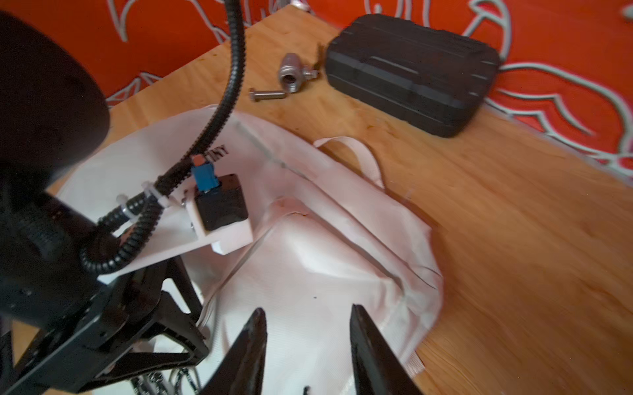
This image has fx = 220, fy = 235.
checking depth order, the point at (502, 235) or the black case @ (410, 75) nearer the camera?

Going with the point at (502, 235).

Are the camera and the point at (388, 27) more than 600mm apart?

no

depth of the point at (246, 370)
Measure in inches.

Approximately 2.5in.

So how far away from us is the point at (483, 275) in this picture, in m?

Approximately 0.253m.

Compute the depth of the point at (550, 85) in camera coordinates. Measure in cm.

Its depth is about 31.1cm.

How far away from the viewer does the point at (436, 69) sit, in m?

The point at (436, 69) sits about 0.314m away.

